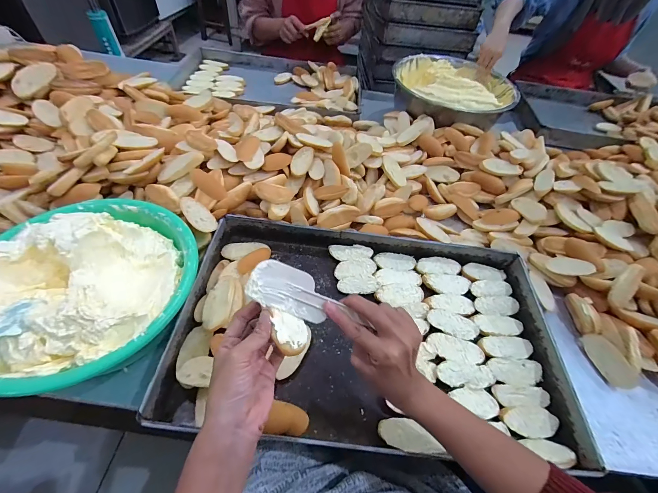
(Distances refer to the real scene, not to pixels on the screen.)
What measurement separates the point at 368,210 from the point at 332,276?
0.553 ft

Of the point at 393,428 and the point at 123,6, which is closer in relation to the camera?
the point at 393,428

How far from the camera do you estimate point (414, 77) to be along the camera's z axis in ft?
3.20

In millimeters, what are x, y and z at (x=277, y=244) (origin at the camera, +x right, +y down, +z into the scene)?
(-108, -4, 624)

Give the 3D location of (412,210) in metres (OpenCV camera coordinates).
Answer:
(0.200, -0.085, 0.707)

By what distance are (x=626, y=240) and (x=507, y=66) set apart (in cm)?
111.6

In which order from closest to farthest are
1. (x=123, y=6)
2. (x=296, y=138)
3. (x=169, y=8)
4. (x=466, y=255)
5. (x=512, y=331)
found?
(x=512, y=331), (x=466, y=255), (x=296, y=138), (x=123, y=6), (x=169, y=8)

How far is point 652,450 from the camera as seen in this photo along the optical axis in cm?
45.7

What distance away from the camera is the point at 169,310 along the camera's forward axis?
41.1 cm

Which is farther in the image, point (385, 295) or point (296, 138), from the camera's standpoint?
point (296, 138)

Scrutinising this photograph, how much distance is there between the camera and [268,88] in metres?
1.09

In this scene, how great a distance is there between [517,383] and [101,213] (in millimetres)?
747

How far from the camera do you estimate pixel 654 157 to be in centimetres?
86.4

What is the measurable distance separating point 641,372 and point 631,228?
297mm

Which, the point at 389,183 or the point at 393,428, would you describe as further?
the point at 389,183

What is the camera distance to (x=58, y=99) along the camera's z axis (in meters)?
0.65

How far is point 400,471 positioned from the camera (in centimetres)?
47.2

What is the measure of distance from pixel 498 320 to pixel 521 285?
0.09 meters

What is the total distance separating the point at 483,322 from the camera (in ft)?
1.78

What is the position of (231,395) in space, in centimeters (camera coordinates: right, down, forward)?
(-8.9, 13.6, 27.0)

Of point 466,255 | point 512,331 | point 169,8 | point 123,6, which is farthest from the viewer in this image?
point 169,8

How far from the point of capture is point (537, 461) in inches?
12.06

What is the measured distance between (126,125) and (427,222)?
71.8 centimetres
